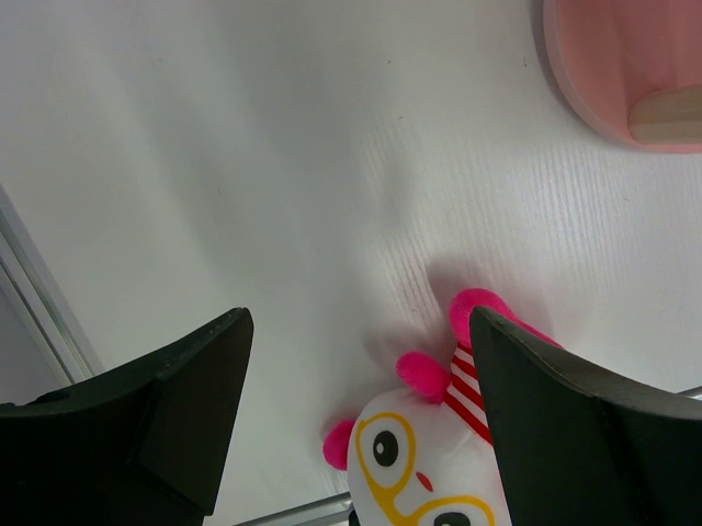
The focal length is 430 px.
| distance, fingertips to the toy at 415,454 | 5.9 inches |
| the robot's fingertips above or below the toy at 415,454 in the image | above |
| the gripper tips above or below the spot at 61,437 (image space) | above |
